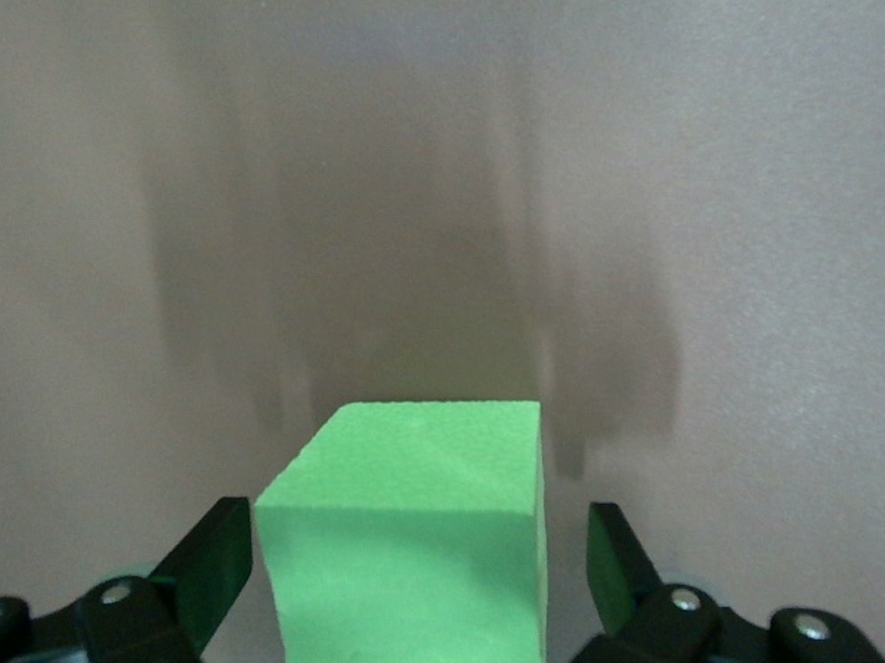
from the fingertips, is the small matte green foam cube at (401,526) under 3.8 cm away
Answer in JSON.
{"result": false}
